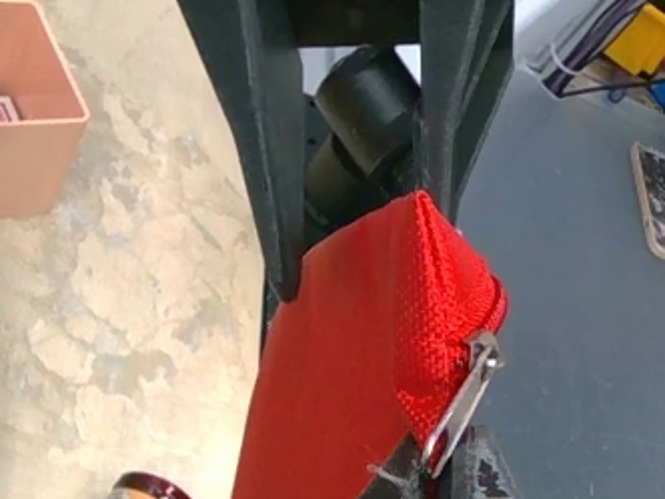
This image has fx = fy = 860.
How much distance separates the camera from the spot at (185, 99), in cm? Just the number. 66.5
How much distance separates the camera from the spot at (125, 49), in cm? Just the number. 66.4
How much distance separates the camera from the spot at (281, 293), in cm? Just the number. 21.6
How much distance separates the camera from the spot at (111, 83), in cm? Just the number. 64.0
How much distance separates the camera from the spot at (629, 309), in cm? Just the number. 75.5
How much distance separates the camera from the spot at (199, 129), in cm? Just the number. 65.3
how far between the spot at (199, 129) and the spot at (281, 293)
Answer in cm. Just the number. 45.4
